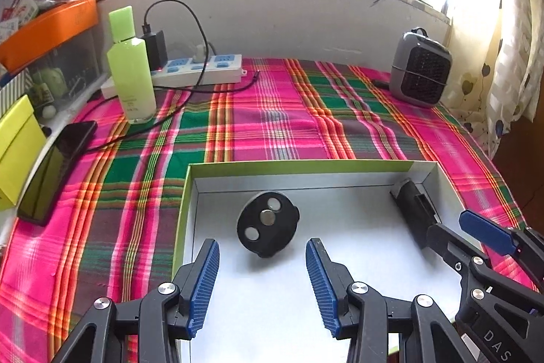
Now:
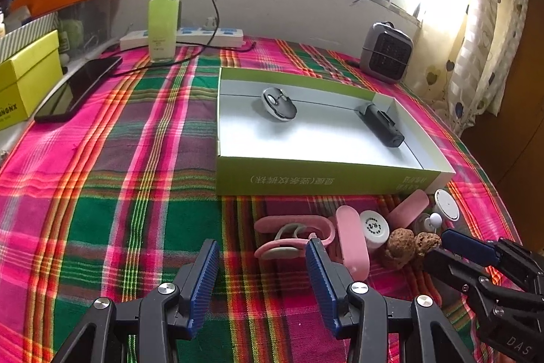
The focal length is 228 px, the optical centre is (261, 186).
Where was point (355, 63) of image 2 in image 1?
[383, 82]
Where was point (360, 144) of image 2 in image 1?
[388, 257]
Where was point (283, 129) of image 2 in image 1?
[278, 258]
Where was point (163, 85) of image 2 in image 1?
[134, 174]
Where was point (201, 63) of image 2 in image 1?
[184, 123]
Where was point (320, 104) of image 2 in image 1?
[337, 188]
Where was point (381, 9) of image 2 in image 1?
[405, 7]
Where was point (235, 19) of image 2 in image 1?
[235, 37]
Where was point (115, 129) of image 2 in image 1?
[85, 253]
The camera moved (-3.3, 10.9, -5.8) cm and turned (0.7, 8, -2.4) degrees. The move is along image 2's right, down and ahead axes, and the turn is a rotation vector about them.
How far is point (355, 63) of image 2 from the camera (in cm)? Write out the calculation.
Same point in image 1: (383, 82)
Lens distortion: too large to triangulate
Estimated depth ≈ 45.7 cm
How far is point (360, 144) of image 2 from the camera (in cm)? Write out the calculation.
Same point in image 1: (388, 257)
Lens distortion: too large to triangulate
Estimated depth ≈ 22.8 cm
